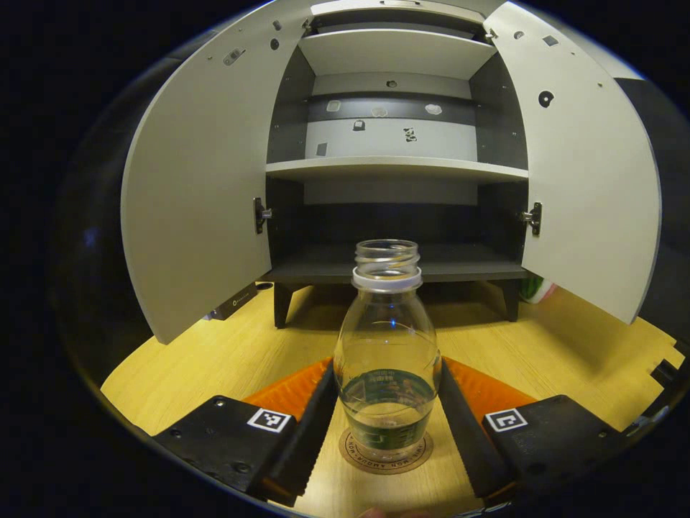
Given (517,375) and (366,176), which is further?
(366,176)

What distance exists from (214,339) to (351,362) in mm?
418

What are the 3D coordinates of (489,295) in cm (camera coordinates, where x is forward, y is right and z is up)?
(49.4, 36.2, -10.6)

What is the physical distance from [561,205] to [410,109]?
51.6 cm

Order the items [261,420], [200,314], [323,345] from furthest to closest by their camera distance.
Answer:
[323,345]
[200,314]
[261,420]

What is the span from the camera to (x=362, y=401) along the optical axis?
10.5 centimetres

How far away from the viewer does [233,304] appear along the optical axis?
0.506m

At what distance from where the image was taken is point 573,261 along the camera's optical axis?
7.61 inches

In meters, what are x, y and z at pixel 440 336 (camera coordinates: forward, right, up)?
(0.371, 0.169, -0.162)

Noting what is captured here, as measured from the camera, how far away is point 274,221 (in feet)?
1.295

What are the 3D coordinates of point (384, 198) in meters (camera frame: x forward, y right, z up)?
(0.553, 0.096, 0.174)

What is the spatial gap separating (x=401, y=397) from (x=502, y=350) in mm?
321

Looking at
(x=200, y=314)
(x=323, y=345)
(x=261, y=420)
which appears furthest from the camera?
(x=323, y=345)

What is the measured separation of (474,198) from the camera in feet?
1.722

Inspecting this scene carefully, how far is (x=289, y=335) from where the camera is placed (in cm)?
41.2

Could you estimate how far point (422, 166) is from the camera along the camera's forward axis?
31.4 centimetres

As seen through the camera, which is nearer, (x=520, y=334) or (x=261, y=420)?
(x=261, y=420)

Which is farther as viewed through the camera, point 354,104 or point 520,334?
point 354,104

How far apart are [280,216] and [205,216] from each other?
0.214 m

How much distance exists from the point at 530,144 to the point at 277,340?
2.024ft

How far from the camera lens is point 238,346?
1.230ft

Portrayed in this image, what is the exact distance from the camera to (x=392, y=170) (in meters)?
0.362

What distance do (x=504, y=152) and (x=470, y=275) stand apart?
1.146ft
